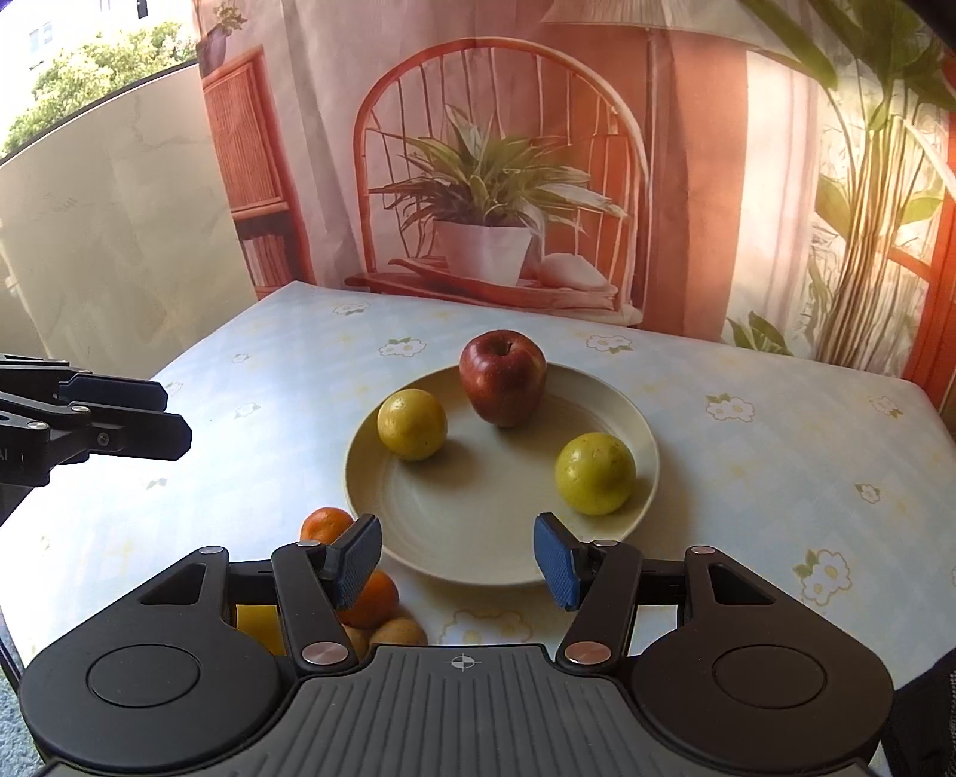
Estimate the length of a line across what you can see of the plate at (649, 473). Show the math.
Physical span ≈ 19.0 cm
Opposite edges: (342, 484), (660, 467)
Apparent span = √((660 − 342)² + (484 − 467)²) = 318 px
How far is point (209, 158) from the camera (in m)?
0.759
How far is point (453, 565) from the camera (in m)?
0.235
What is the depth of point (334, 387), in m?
0.394
